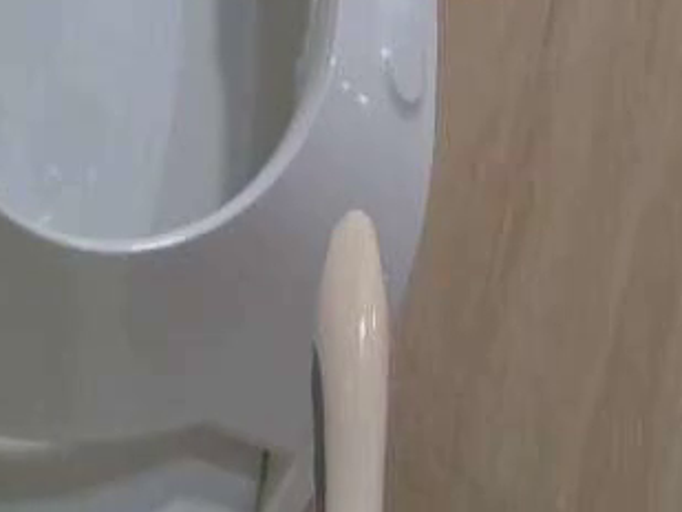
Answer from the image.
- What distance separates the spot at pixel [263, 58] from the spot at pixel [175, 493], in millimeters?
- Approx. 191 millimeters
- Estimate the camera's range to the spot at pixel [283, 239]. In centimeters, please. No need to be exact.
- Approx. 33 centimeters
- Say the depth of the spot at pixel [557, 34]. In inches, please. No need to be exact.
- Approx. 30 inches
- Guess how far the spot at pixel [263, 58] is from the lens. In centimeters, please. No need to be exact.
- Approx. 42 centimeters
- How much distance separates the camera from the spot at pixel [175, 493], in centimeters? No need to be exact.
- Approx. 34 centimeters
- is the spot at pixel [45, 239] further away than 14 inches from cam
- No
